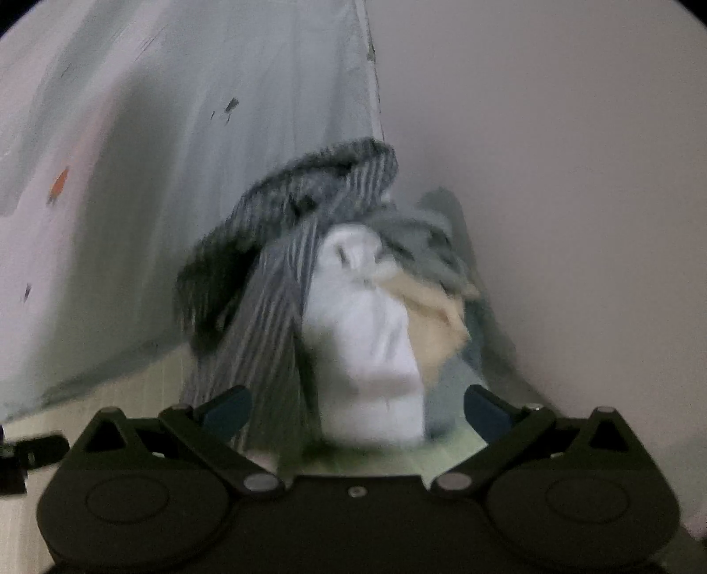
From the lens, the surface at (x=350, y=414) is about 330 mm away.
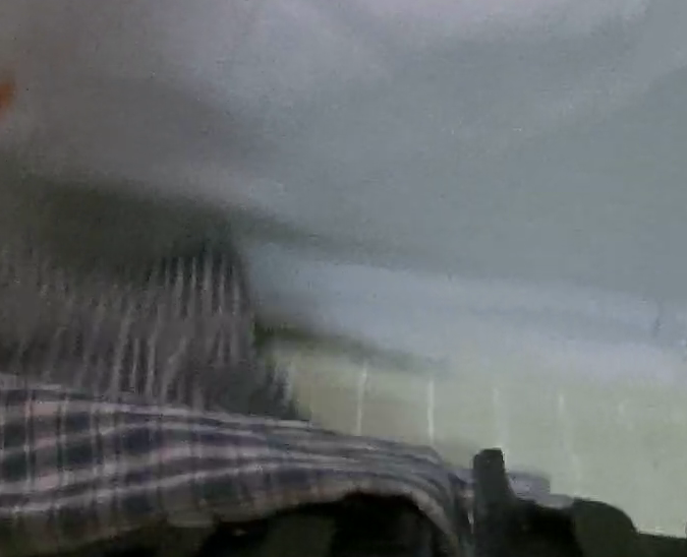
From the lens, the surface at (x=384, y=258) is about 437 mm away.
